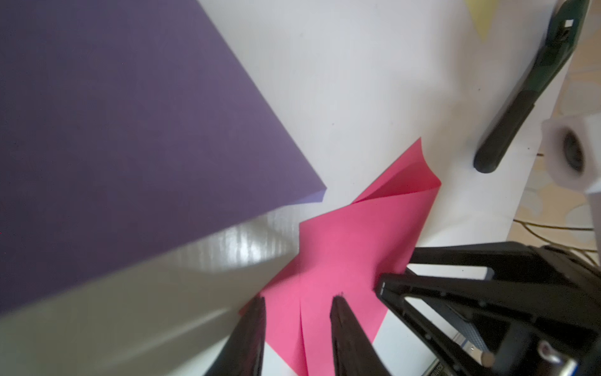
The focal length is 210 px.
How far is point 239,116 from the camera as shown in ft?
0.231

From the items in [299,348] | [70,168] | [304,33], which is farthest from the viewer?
[299,348]

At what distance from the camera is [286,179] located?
0.292ft

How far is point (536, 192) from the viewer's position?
46.3 cm

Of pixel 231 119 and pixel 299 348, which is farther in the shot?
pixel 299 348

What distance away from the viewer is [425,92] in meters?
0.128

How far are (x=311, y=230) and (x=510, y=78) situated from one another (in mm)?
262

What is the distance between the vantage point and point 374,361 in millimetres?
62

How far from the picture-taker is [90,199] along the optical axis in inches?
2.19

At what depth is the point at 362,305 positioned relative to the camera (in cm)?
15.3

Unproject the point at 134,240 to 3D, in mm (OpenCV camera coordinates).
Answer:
(-50, 15, 64)

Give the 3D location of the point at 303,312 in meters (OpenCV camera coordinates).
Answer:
(0.002, 0.065, 0.118)

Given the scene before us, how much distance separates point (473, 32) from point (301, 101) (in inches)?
5.82

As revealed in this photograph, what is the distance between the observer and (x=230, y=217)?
0.080 m

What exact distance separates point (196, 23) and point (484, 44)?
0.668ft

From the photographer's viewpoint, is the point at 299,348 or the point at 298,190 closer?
the point at 298,190

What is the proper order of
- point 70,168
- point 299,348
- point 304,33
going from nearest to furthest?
point 70,168
point 304,33
point 299,348

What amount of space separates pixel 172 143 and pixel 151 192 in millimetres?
15

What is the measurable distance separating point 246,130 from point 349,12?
60 mm

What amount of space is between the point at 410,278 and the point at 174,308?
0.118 metres

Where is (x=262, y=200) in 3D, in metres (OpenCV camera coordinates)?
(-0.015, 0.005, 0.085)

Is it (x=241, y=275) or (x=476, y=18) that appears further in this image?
(x=476, y=18)

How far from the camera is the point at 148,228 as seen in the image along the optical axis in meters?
0.065
